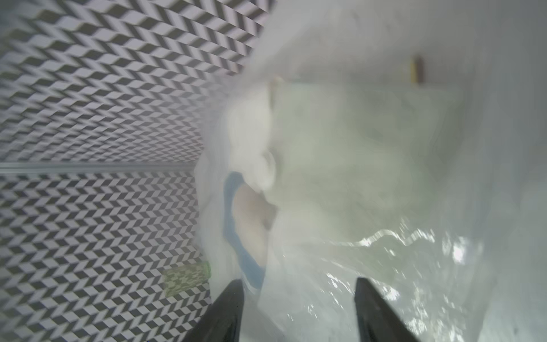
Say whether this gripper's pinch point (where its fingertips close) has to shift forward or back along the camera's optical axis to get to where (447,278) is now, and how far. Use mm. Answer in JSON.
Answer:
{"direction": "forward", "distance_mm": 58}

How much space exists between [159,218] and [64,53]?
0.573 meters

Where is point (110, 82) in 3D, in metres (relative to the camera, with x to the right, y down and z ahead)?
(-0.345, -0.175, 0.390)

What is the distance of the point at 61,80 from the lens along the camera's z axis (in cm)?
36.1

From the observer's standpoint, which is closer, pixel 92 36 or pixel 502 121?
pixel 502 121

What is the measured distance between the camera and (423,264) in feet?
0.539

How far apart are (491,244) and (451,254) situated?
0.084ft

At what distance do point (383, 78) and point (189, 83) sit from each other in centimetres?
41.7

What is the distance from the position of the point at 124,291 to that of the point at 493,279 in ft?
2.953

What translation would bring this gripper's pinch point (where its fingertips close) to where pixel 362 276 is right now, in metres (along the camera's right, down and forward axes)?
(0.080, 0.046, 0.101)

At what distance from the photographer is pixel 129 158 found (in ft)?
2.345

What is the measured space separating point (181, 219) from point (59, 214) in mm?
348

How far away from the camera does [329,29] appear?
0.228 meters

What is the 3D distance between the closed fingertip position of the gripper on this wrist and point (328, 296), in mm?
170

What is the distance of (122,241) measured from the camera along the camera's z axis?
679 millimetres

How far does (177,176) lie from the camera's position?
823 millimetres

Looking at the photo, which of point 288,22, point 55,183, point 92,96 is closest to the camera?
point 288,22

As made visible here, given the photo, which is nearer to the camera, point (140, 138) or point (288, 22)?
point (288, 22)

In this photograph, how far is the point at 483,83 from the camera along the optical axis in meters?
0.132

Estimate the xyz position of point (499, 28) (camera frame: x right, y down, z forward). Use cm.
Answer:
(14.5, -9.0, 12.6)

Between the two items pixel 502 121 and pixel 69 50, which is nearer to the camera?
pixel 502 121

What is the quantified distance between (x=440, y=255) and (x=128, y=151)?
846 millimetres

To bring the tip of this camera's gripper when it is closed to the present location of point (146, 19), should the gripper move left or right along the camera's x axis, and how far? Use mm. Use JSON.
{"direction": "left", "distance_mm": 215}

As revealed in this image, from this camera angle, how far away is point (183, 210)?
0.808 metres

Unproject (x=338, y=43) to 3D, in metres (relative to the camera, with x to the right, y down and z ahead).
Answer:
(0.067, -0.139, 0.218)

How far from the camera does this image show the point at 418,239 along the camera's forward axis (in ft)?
0.545

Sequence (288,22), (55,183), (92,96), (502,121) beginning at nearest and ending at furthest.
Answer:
(502,121) < (288,22) < (92,96) < (55,183)
